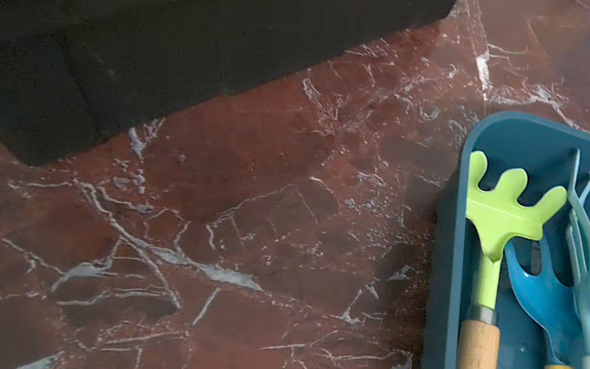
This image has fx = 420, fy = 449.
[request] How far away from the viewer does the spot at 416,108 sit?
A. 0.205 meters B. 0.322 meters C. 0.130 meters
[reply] B
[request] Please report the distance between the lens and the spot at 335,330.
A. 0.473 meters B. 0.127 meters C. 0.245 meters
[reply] C
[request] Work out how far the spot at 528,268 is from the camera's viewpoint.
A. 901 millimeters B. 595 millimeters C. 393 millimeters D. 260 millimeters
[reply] D
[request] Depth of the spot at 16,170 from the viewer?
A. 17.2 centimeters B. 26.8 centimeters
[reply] B
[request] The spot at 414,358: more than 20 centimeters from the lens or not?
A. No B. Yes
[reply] B
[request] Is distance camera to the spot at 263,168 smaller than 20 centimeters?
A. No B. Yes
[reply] A
